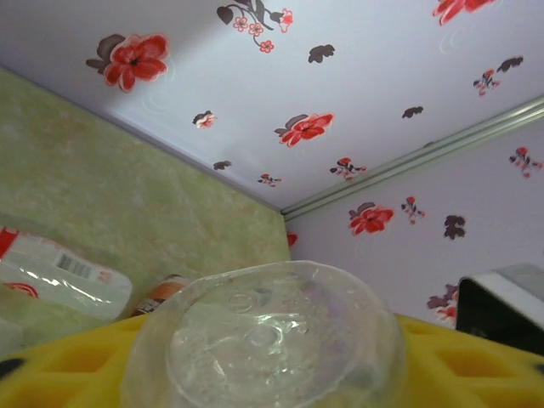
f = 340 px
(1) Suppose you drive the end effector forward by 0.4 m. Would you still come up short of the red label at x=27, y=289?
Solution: No.
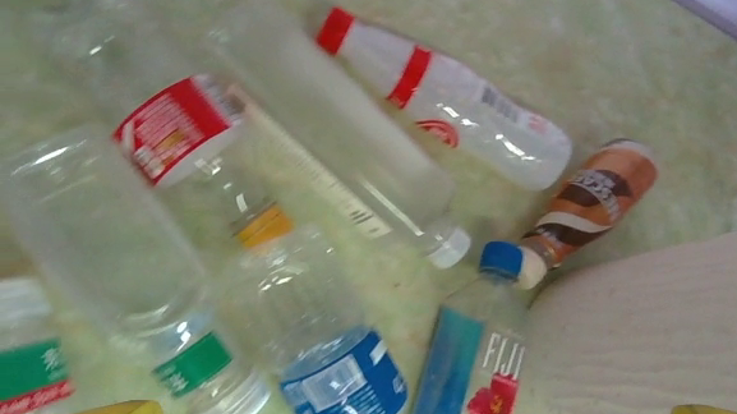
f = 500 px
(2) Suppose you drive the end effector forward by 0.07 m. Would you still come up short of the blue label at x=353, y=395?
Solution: Yes.
